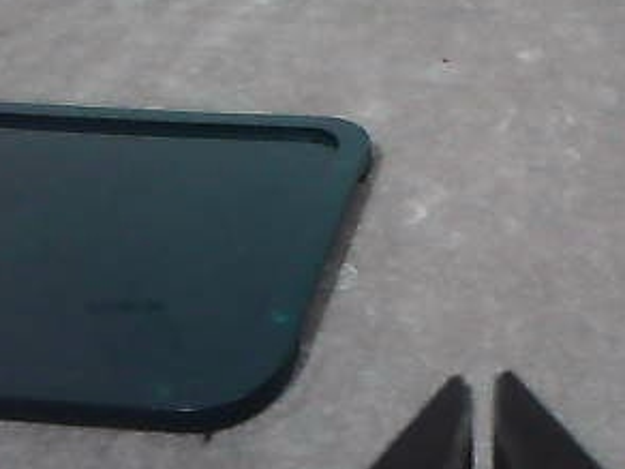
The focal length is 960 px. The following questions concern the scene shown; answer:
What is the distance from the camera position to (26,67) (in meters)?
0.481

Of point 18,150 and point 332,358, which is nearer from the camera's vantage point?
point 332,358

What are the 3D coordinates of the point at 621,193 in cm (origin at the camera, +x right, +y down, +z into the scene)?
(11.6, -1.5, 35.3)

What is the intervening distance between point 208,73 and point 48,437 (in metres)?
0.218

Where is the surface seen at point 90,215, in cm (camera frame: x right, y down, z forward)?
(-7.9, -0.8, 37.1)

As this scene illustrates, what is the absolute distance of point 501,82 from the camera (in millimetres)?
433

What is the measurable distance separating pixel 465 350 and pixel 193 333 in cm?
8.4

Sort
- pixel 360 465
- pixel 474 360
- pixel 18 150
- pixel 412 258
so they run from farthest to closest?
pixel 18 150
pixel 412 258
pixel 474 360
pixel 360 465

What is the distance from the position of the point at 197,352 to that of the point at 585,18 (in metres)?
0.286

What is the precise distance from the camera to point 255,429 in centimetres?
28.2

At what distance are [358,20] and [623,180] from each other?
19.3 centimetres

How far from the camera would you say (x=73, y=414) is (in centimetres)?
29.2

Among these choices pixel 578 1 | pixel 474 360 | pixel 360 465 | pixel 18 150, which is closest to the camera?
pixel 360 465

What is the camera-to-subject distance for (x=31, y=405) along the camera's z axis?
0.966ft

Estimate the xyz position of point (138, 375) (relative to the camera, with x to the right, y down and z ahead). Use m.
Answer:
(-0.050, 0.041, 0.299)

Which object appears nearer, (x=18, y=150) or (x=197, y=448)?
(x=197, y=448)

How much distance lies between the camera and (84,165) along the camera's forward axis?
0.400m

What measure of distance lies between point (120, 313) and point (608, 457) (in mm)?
159

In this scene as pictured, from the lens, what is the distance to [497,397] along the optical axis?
113mm

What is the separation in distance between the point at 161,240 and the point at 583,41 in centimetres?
23.3

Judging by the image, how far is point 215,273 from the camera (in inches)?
13.20

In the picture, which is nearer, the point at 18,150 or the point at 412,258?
the point at 412,258

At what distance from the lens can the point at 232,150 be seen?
0.399m
